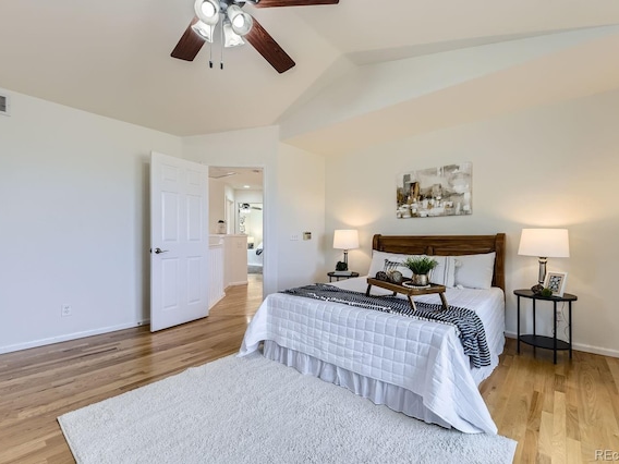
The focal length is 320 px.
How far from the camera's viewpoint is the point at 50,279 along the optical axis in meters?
3.36

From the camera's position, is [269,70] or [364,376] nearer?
[364,376]

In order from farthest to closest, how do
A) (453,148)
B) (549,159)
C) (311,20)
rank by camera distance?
(453,148), (549,159), (311,20)

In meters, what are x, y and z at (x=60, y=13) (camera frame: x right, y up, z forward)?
(-1.85, 1.62, 2.41)

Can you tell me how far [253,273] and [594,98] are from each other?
788 centimetres

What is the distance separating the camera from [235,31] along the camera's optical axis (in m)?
2.13

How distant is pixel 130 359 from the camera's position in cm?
291

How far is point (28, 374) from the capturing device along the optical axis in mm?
2649

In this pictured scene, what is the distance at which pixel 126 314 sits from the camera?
13.0ft

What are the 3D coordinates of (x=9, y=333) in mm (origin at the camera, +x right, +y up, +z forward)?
(-2875, -978, 3117)

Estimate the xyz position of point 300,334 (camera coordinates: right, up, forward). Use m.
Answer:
(-0.07, -0.83, 2.57)

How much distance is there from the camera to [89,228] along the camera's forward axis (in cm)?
365

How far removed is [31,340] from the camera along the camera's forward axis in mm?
3238

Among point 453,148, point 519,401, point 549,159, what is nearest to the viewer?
point 519,401

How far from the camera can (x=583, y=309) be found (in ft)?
9.78

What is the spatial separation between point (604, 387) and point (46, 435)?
3.69 m

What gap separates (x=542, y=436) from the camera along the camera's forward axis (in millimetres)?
1753

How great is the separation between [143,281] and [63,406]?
6.88 feet

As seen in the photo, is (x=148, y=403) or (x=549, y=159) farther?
(x=549, y=159)

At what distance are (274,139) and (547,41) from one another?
3.07 meters

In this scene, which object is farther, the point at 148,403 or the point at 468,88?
the point at 468,88

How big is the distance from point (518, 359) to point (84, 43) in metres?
4.63

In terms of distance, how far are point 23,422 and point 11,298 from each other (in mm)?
1680
